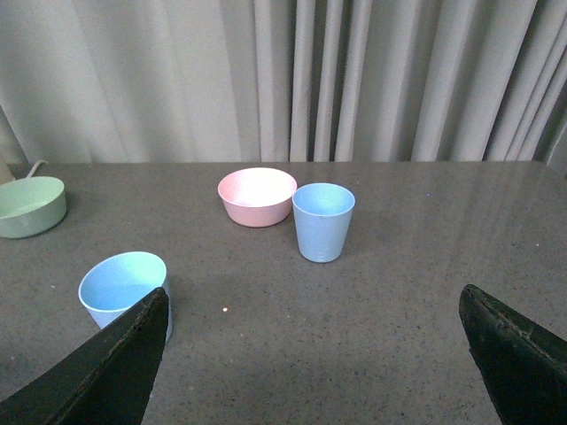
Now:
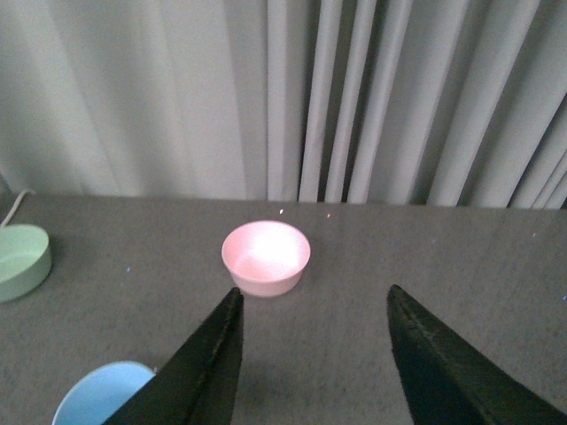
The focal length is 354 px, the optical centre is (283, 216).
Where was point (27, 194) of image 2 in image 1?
[42, 163]
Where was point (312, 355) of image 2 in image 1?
[299, 266]
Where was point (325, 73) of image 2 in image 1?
[306, 32]
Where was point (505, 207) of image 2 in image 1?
[480, 160]
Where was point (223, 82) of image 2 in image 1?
[217, 47]
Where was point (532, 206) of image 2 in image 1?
[505, 158]
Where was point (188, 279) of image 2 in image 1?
[188, 218]
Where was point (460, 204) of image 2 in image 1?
[439, 161]
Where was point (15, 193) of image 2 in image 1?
[31, 163]
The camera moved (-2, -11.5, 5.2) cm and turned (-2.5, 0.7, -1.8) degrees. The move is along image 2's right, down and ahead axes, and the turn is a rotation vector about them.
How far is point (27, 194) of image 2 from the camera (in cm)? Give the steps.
In image 1: (42, 163)
Lens distortion: small
With the camera's turn undone = (42, 163) rotated by (2.5, -0.7, 1.8) degrees = (36, 139)
Shift in y = 139 - 194 = -55 px
Pixels from centre = 139 - 216 = -77 px
Depth = (focal length * move down - pixels from centre * move ahead) / shift = (354 * (-11.5) - (-77) * 5.2) / (-55) = (-4071 - (-400.4)) / (-55) = -3670.6 / (-55) = 66.7 cm
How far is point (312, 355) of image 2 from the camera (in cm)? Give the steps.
In image 1: (299, 266)
Lens distortion: small
With the camera's turn undone = (299, 266) rotated by (2.5, -0.7, 1.8) degrees = (293, 251)
Shift in y = 251 - 355 = -104 px
Pixels from centre = 251 - 216 = 35 px
Depth = (focal length * move down - pixels from centre * move ahead) / shift = (354 * (-11.5) - 35 * 5.2) / (-104) = (-4071 - 182) / (-104) = -4253 / (-104) = 40.9 cm
